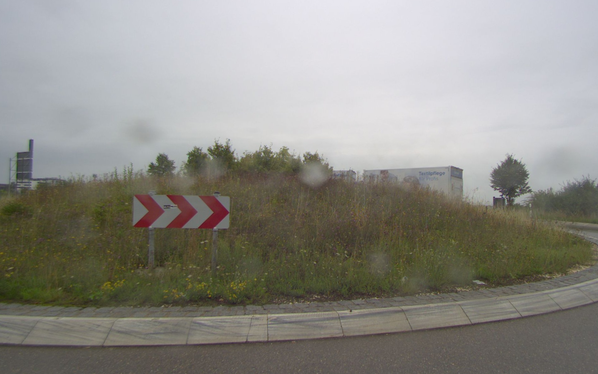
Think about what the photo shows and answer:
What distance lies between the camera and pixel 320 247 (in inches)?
254

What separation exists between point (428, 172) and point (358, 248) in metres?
20.1

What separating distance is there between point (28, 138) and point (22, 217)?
25.9m

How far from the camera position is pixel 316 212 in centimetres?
821

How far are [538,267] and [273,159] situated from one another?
9.23 metres

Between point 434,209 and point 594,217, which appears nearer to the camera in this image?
point 434,209

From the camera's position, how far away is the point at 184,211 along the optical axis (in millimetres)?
5279

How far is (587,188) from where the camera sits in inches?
1053

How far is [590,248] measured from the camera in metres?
8.36

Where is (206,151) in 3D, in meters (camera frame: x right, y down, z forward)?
(-4.07, -1.52, 14.75)

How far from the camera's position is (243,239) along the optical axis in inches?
221

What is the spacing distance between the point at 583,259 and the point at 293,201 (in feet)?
20.9

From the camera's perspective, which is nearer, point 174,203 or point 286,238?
point 174,203

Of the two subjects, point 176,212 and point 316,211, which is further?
point 316,211

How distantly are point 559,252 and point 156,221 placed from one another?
7602 mm

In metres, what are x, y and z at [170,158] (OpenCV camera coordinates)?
(-16.35, -3.49, 42.62)

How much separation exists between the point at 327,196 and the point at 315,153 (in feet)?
22.6

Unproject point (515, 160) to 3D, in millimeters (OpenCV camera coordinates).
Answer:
(22273, -2624, 33664)

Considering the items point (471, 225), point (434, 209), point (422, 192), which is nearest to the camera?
point (471, 225)

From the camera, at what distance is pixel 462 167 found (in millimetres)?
24673

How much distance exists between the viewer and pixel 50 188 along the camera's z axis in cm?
1094

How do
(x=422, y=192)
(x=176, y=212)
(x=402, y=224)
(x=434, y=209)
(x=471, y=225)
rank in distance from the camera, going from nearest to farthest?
(x=176, y=212) → (x=402, y=224) → (x=471, y=225) → (x=434, y=209) → (x=422, y=192)

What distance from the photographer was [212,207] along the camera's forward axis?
5.31 metres
